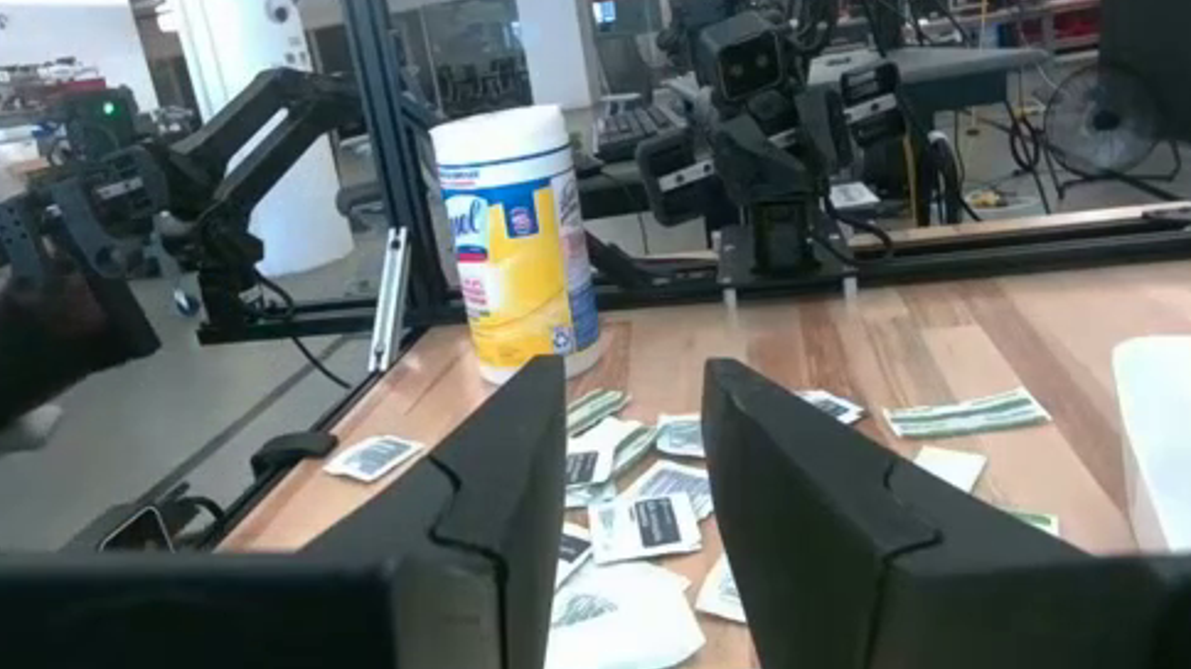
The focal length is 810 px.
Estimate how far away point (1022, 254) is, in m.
0.671
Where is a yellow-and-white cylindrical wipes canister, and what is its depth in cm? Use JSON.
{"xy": [505, 166], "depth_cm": 56.3}
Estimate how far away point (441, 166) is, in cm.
58.5
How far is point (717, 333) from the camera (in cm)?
65.2
